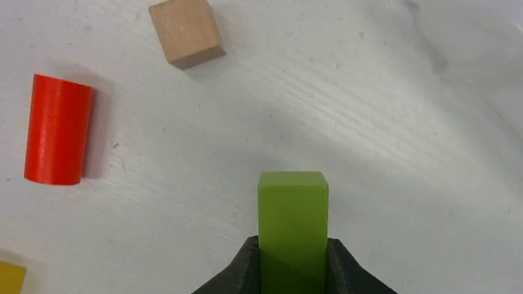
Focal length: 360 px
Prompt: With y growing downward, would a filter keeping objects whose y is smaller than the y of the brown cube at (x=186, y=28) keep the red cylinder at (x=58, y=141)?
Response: No

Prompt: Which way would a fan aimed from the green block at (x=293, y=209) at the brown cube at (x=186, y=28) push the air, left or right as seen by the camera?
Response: Left

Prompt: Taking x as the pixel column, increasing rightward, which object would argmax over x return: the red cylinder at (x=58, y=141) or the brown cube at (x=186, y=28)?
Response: The brown cube

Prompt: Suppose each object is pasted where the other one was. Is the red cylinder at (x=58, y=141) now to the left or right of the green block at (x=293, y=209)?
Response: Right

